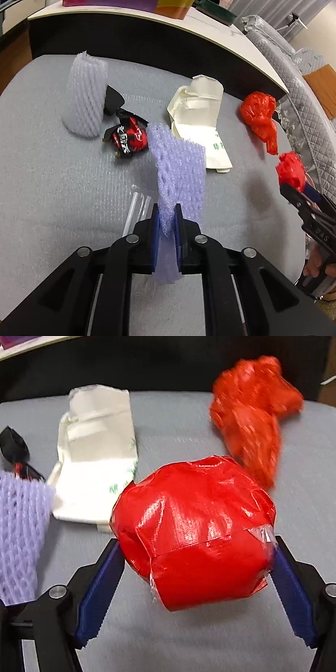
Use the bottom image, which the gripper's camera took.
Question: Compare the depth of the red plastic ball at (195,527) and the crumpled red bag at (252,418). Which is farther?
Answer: the crumpled red bag

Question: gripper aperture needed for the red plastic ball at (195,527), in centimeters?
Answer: 6.8 centimeters

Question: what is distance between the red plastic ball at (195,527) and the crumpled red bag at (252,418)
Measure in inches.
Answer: 4.6 inches

